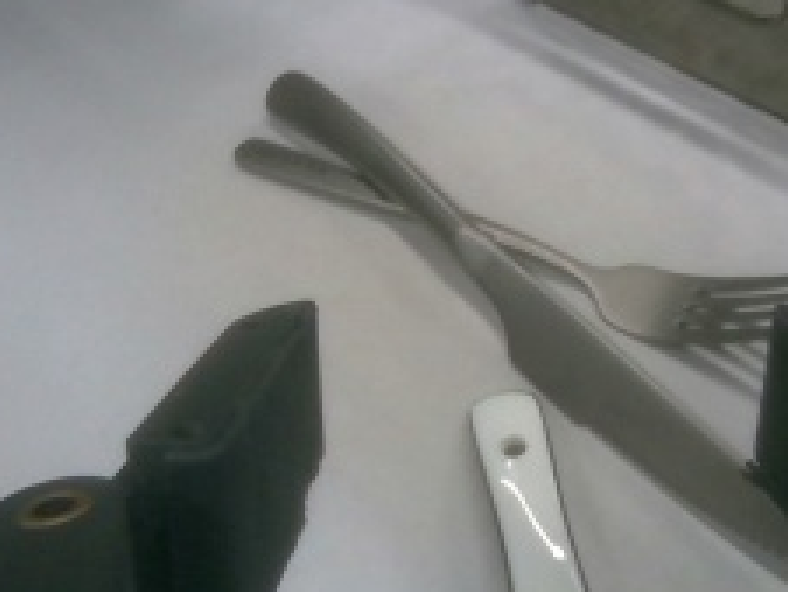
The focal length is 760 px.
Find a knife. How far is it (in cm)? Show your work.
Location: (572, 362)
Opposite edges: (532, 379), (586, 319)
Size in pixels = sqrt((586 - 532)^2 + (379 - 319)^2) = 81 px
Actual size ≈ 2.1 cm
Distance from the camera = focal length * actual size / size in pixels = 760 * 2.1 / 81 = 19.7 cm
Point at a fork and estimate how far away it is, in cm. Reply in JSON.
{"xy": [670, 310], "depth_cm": 20.1}
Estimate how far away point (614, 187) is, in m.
0.232
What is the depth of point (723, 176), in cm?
23.0
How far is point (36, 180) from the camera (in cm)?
26.2
